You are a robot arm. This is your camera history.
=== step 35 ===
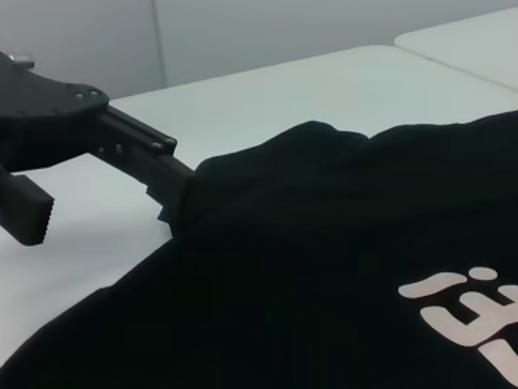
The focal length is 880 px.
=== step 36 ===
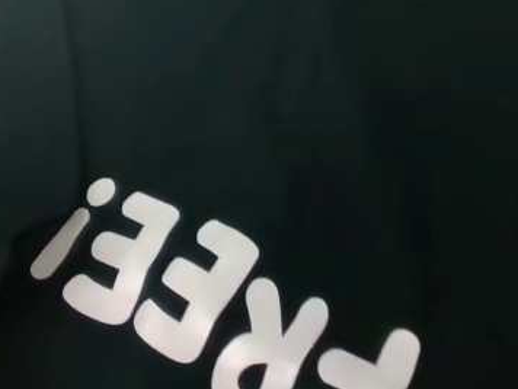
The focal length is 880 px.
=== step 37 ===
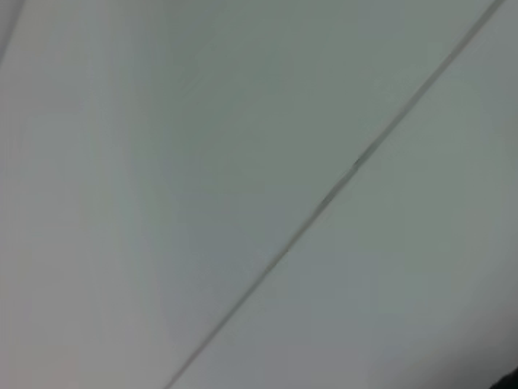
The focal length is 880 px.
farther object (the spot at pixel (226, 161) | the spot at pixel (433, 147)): spot at pixel (226, 161)
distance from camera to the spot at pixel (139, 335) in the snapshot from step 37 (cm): 58.3
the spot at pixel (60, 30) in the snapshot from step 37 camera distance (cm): 87.3
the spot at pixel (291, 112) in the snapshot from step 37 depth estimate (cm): 44.3
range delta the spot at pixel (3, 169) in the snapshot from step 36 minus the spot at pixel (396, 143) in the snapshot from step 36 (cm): 7.8
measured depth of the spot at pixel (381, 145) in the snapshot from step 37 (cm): 37.1
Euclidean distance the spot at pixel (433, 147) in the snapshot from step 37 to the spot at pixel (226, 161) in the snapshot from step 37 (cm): 18.4
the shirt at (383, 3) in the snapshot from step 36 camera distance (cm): 37.0
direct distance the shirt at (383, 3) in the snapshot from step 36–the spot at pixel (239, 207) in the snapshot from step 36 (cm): 10.7
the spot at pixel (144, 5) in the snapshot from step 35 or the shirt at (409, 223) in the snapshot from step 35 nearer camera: shirt at (409, 223) in the snapshot from step 35
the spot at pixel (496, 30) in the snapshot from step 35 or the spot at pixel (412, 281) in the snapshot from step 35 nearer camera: spot at pixel (412, 281) in the snapshot from step 35
